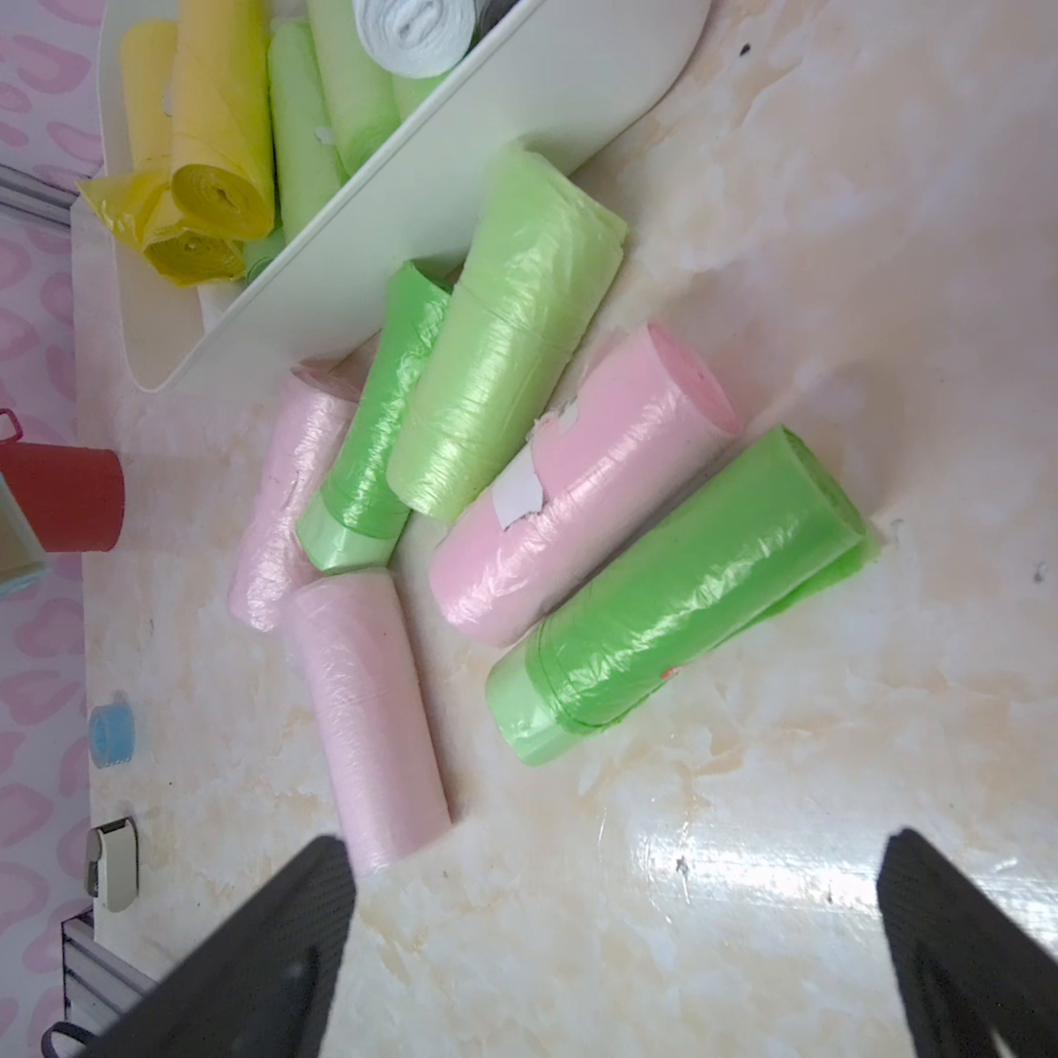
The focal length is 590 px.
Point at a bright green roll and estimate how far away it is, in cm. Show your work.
Pixel: (350, 526)
Edge pixels: (333, 571), (442, 287)
Apparent span = sqrt((442 - 333)^2 + (571 - 287)^2) = 304 px
Real span: about 14.3 cm
Depth = focal length * real span / apparent span = 590 * 14.3 / 304 = 27.8 cm
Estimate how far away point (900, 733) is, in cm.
19.0
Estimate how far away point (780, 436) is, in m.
0.177
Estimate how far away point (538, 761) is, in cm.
23.3
